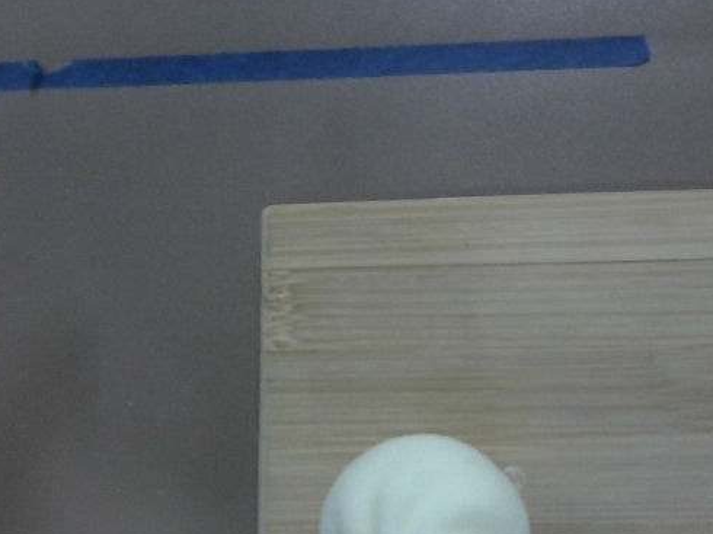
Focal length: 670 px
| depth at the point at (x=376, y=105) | 21 cm |
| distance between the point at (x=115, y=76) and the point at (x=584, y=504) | 19 cm |
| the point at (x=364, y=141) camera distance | 21 cm |
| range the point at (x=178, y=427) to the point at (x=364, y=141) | 10 cm |
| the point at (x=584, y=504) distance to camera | 17 cm |
